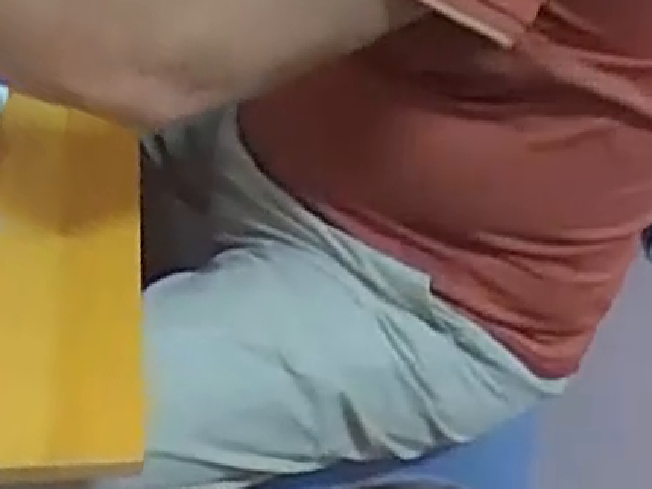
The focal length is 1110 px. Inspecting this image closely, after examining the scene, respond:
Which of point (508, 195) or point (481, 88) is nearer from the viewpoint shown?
point (481, 88)

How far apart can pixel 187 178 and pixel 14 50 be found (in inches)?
18.61

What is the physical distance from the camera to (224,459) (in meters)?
0.71

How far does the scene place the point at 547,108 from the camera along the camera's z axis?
668mm

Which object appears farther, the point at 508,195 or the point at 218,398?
the point at 508,195

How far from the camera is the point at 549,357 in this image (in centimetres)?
80.0

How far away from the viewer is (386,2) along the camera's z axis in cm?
55.5

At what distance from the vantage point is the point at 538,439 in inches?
46.76

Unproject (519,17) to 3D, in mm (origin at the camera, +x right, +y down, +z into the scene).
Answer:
(97, -115, 569)

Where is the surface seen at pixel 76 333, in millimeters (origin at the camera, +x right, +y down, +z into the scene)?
(-157, 56, 693)

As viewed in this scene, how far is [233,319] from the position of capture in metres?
0.70

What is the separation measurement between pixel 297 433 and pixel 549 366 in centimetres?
19.5

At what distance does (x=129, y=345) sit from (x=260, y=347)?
82 mm

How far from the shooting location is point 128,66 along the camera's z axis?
523 millimetres

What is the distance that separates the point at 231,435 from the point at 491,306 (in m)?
0.19

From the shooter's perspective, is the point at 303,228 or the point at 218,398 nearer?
the point at 218,398

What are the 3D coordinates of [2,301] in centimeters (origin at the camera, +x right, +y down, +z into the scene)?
(-20.2, 3.6, 68.3)

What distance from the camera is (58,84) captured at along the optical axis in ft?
1.84

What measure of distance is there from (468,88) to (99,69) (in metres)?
0.24

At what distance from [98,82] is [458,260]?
0.951 ft

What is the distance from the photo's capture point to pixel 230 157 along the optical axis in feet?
2.67
